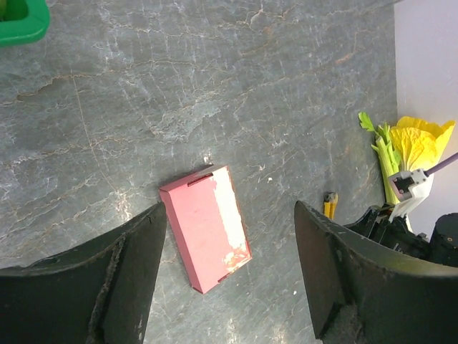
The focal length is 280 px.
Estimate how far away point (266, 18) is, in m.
0.402
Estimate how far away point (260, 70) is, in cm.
39.8
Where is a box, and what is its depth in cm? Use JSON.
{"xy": [204, 216], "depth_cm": 31.3}
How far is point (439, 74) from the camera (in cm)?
66.9
